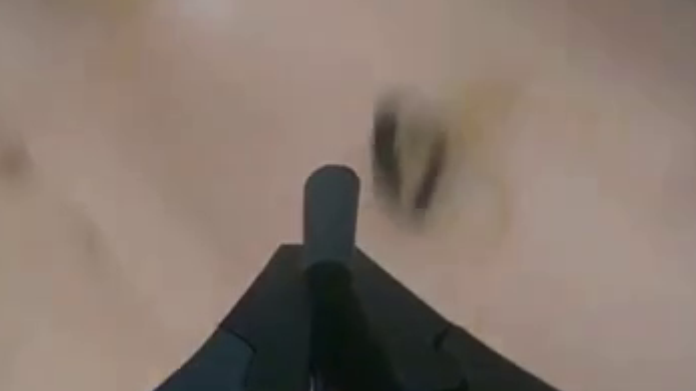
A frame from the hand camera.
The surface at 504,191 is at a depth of 309 mm.
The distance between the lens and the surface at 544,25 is 331 mm.
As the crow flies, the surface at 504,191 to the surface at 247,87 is 151 mm.
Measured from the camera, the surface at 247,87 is 367 mm away.
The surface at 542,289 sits 290 mm from the camera.
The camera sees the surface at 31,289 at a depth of 361 mm.
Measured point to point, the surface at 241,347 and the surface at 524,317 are 237 mm apart.
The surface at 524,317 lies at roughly 289 mm from the camera.
